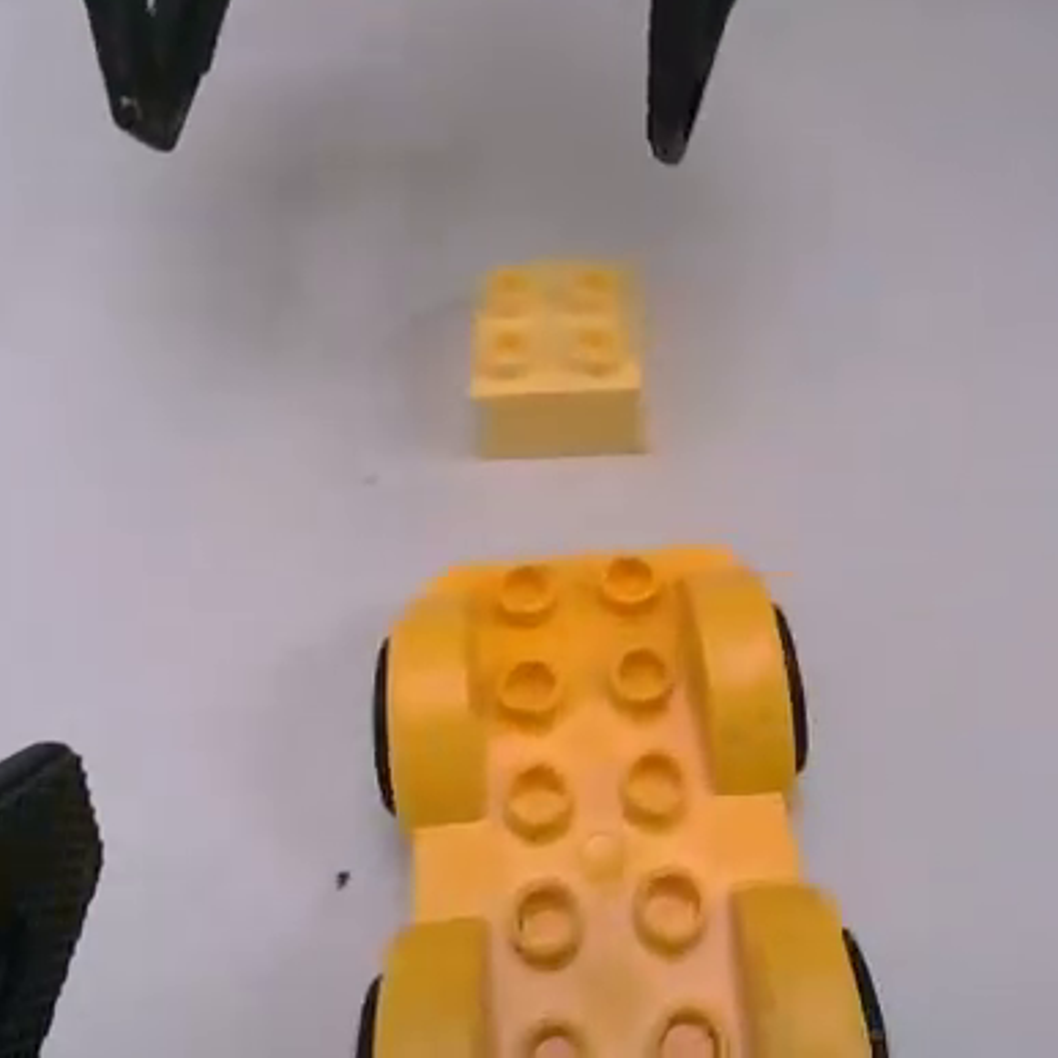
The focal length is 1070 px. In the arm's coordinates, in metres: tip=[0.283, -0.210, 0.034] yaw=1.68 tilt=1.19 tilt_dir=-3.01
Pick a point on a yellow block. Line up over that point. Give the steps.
Yellow block: pixel (559, 362)
Where the gripper would land: (637, 963)
Error right in the picture ≈ -0.012 m
Error up in the picture ≈ 0.107 m
Picture right, in the arm's axes = (cos(yaw), sin(yaw)) = (cos(1.68), sin(1.68)) = (-0.109, 0.994)
Picture up, in the arm's axes = (-sin(yaw), cos(yaw)) = (-0.994, -0.109)
Move = error right · picture right + error up · picture up = -0.012 · (-0.109, 0.994) + 0.107 · (-0.994, -0.109) = (-0.105, -0.024) m
Goal = tip + move = (0.283, -0.210) + (-0.105, -0.024) = (0.178, -0.234) m
Distance to move = √((-0.105)² + (-0.024)²) = 0.108 m
Lined up before moving (within 0.02 m)? 0.108 ≥ 0.02, so no
